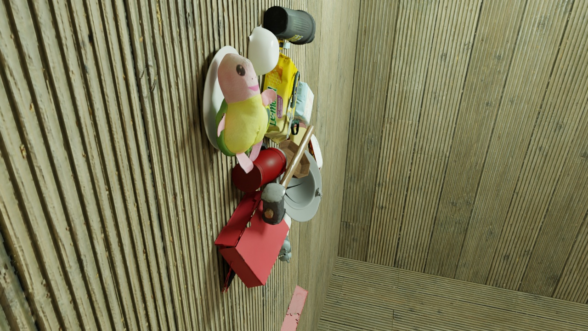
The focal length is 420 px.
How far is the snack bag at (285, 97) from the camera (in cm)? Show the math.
Opposite edges: (285, 55), (273, 141)
Real size across the view ~ 24.2 cm
Size in the image = sqrt((285 - 273)**2 + (141 - 55)**2) = 87 px
Distance from the camera = focal length * real size / size in the image = 420 * 24.2 / 87 = 116.8 cm
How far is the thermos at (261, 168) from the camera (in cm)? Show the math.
Opposite edges: (233, 184), (285, 154)
Real size across the view ~ 15.1 cm
Size in the image = sqrt((285 - 233)**2 + (184 - 154)**2) = 60 px
Distance from the camera = focal length * real size / size in the image = 420 * 15.1 / 60 = 105.7 cm
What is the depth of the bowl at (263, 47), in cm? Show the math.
Opposite edges: (260, 25), (260, 75)
Real size across the view ~ 12.1 cm
Size in the image = 75 - 25 = 50 px
Distance from the camera = focal length * real size / size in the image = 420 * 12.1 / 50 = 101.6 cm
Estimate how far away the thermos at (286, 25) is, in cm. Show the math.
Opposite edges: (263, 20), (315, 30)
Real size across the view ~ 14.4 cm
Size in the image = sqrt((315 - 263)**2 + (30 - 20)**2) = 53 px
Distance from the camera = focal length * real size / size in the image = 420 * 14.4 / 53 = 114.1 cm
